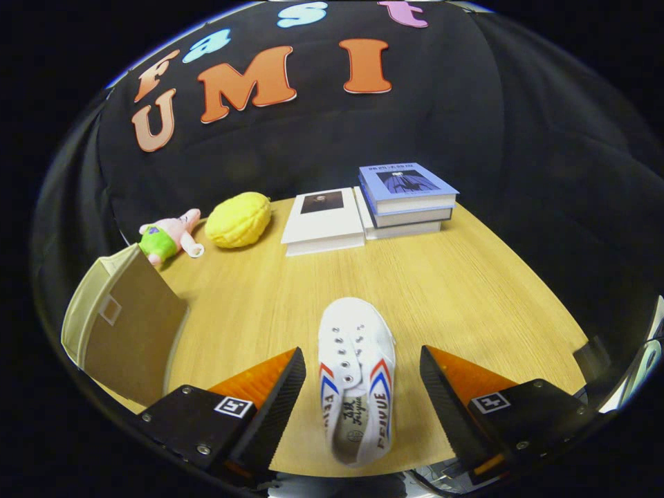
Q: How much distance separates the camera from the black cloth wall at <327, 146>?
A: ~0.673 m
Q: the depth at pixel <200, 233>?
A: ~0.635 m
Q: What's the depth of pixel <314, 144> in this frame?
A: ~0.670 m
